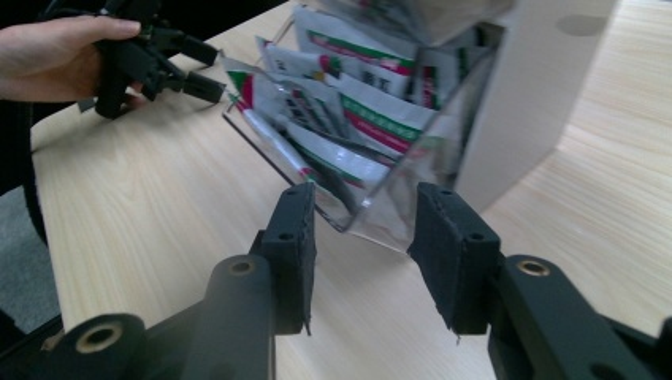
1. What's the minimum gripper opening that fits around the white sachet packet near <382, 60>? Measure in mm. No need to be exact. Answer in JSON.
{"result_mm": 22}
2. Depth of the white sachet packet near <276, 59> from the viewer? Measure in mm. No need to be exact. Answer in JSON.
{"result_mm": 195}
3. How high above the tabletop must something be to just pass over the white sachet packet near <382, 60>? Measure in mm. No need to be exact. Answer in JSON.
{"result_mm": 127}
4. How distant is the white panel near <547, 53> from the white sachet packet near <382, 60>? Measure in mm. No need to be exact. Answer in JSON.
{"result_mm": 78}
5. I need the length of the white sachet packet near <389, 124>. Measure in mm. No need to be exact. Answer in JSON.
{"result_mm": 41}
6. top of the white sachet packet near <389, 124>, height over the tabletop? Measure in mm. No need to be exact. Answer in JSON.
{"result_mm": 104}
